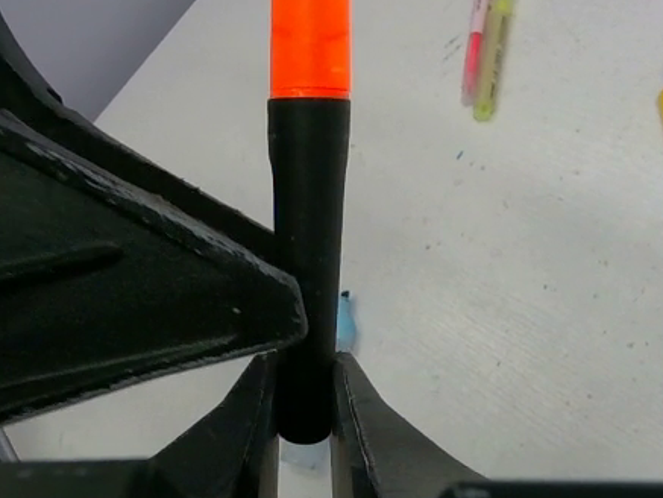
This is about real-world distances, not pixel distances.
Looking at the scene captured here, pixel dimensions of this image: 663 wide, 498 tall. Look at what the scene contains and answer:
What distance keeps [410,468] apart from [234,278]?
0.043 m

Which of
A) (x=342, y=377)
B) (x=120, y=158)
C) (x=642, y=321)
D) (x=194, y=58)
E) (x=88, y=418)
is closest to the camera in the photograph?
(x=342, y=377)

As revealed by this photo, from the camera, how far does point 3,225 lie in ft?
0.313

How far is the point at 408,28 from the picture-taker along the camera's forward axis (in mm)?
441

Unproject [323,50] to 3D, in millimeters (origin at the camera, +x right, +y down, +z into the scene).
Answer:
(-1, -35, 108)

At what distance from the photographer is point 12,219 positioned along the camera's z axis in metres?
0.096

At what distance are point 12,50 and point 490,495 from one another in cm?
15.9

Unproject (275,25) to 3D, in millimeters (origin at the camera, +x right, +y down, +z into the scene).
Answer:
(-10, -41, 111)

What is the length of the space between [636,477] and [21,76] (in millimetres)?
272

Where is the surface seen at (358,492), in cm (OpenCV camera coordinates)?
(0.3, 2.8, 6.8)

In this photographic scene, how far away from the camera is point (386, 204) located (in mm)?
378

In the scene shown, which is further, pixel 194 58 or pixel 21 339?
pixel 194 58

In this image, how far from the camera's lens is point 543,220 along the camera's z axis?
1.074ft

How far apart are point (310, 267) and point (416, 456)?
4.4 centimetres

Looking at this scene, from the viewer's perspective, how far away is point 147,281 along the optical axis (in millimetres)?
100

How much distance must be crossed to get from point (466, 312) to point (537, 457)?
82 millimetres

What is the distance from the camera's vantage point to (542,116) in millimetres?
357

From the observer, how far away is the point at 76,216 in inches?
3.82

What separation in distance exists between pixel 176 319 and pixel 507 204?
27.3 centimetres

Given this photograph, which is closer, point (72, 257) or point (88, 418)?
point (72, 257)

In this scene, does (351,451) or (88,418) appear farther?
(88,418)

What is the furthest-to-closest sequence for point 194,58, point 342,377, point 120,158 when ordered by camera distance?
1. point 194,58
2. point 120,158
3. point 342,377

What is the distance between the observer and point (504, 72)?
0.385 m
